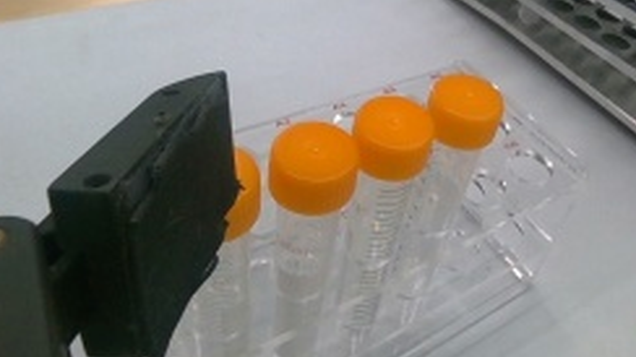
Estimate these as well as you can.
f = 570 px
width of the orange cap at (311,160)?
Answer:
2 cm.
